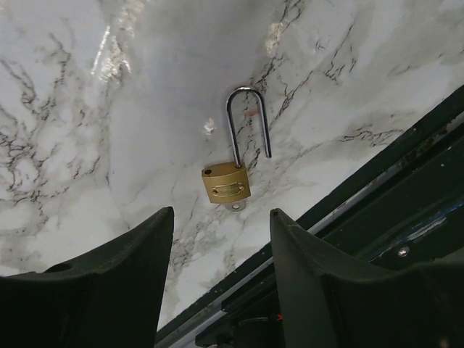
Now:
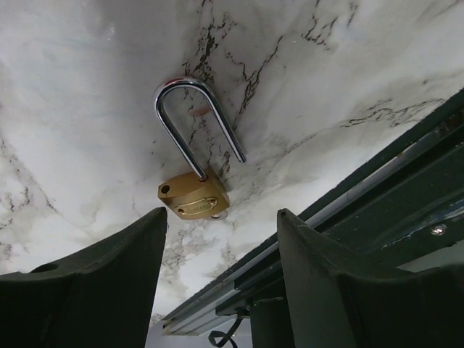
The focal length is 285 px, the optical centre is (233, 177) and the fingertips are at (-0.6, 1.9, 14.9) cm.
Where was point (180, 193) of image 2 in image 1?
[220, 174]
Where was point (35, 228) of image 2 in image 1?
[81, 200]
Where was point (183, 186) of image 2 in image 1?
[222, 170]
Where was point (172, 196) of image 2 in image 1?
[213, 176]
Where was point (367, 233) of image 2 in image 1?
[348, 251]
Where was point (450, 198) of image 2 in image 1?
[411, 221]
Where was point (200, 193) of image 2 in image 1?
[234, 177]
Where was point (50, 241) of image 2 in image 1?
[85, 218]
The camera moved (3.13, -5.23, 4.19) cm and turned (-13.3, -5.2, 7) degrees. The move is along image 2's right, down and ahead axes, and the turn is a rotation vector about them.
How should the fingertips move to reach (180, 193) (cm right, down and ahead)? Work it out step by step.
Same point in image 1: (220, 174)
Lens distortion: small
With the camera's turn undone = (220, 174) rotated by (13.3, 5.2, -7) degrees = (242, 107)
Disparity in y = 107 - 193 = -86 px
Pixels from centre = 107 - 177 = -70 px
Depth = (focal length * move down - pixels from centre * move ahead) / disparity = (285 * (-5.23) - (-70) * 4.19) / (-86) = (-1490.55 - (-293.3)) / (-86) = -1197.25 / (-86) = 13.9 cm
Right of the camera = (x - centre x) * depth / focal length = (180 - 233) * 13.9 / 285 = -2.6 cm
Down from the camera = (y - centre y) * depth / focal length = (193 - 177) * 13.9 / 285 = 0.8 cm
From the fingertips = (right, down, depth) - fingertips = (-2.6, 0.8, 13.9) - (-0.6, 1.9, 14.9) = (-2.0, -1.1, -1.0) cm
Between the fingers? maybe
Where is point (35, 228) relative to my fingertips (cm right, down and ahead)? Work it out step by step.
Same point in image 1: (81, 200)
Lens distortion: small
With the camera's turn undone = (81, 200) rotated by (13.3, 5.2, -7) degrees = (112, 150)
Disparity in y = 150 - 228 = -78 px
Pixels from centre = 150 - 177 = -27 px
Depth = (focal length * move down - pixels from centre * move ahead) / disparity = (285 * (-5.23) - (-27) * 4.19) / (-78) = (-1490.55 - (-113.13)) / (-78) = -1377.42 / (-78) = 17.7 cm
Right of the camera: about -12.5 cm
Down from the camera: about 3.2 cm
From the fingertips = (right, down, depth) - fingertips = (-12.5, 3.2, 17.7) - (-0.6, 1.9, 14.9) = (-11.9, 1.3, 2.8) cm
Between the fingers? no
